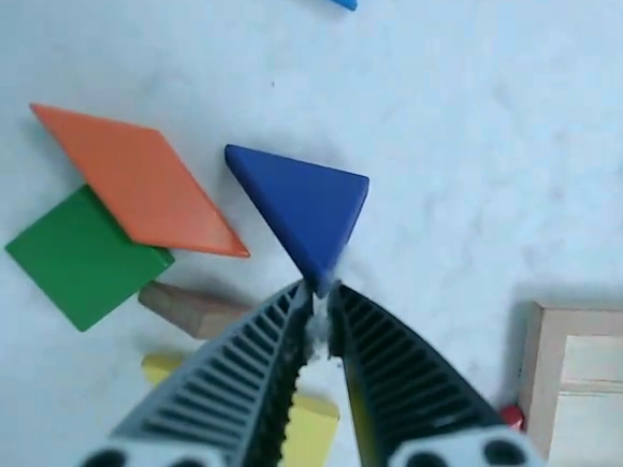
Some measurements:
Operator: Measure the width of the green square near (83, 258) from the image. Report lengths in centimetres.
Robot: Just about 3.4 centimetres.
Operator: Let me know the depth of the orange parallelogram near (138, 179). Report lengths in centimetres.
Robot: Its depth is about 14.1 centimetres.
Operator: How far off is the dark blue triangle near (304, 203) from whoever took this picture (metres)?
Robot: 0.139 metres, roughly.
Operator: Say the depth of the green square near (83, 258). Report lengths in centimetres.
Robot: Depth: 14.7 centimetres.
